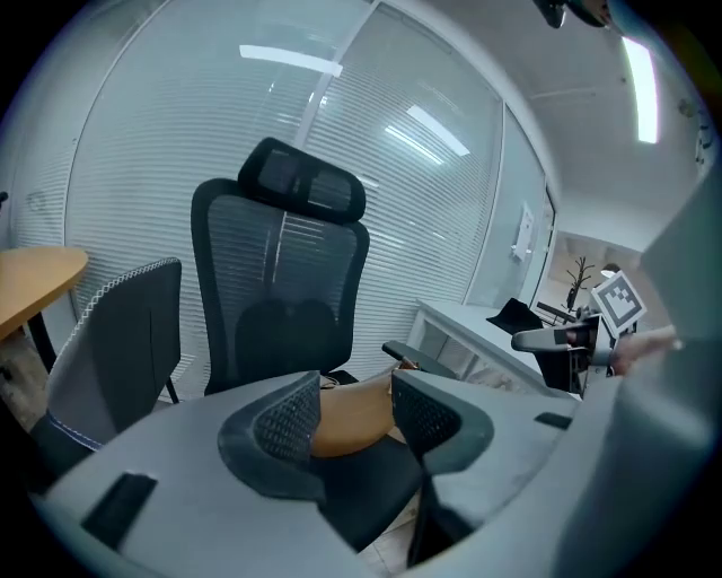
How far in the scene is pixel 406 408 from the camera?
0.090m

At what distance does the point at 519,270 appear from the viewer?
1.282 meters

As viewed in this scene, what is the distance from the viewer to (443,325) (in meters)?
0.673

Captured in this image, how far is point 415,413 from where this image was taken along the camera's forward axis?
3.21 inches

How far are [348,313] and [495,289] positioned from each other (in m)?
1.259

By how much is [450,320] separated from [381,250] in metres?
0.399

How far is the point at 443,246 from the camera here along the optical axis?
2.603 ft

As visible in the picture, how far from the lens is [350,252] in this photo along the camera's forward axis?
1.820 ft

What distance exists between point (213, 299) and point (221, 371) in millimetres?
179

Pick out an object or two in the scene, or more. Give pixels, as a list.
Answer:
- bag (352,420)

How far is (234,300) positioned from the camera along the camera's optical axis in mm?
345

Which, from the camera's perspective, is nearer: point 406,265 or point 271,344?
point 271,344

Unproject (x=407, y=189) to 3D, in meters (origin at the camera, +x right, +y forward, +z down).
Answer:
(0.187, 0.627, -0.403)

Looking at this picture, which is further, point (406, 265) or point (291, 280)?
point (406, 265)

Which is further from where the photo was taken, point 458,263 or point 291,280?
point 458,263

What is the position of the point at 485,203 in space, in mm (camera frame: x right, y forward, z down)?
(745, 833, -507)

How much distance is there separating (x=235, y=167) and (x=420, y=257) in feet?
2.593

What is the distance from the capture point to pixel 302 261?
45.9 centimetres
